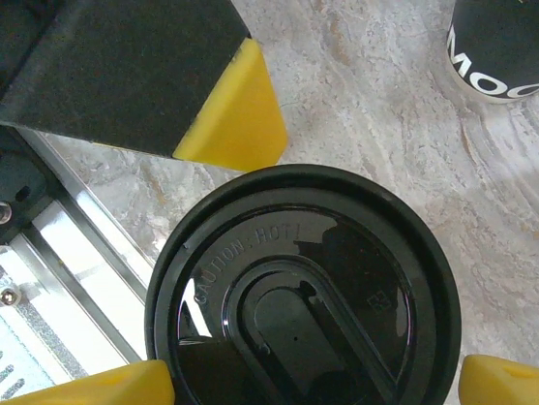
Which way does the black-lidded dark paper cup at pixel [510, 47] need to move relative to the camera to reach the black lid, farther or closer?
A: closer
B: farther

A: closer

Is the black-lidded dark paper cup offset to the right relative to the end effector?
A: No
B: Yes

B: Yes

Is the black lid sitting left or right of the black-lidded dark paper cup in the photo?
A: left
B: right

A: left

Ignoring left and right, is the black-lidded dark paper cup up or down from the black lid in the picture?
A: up
B: down

A: up

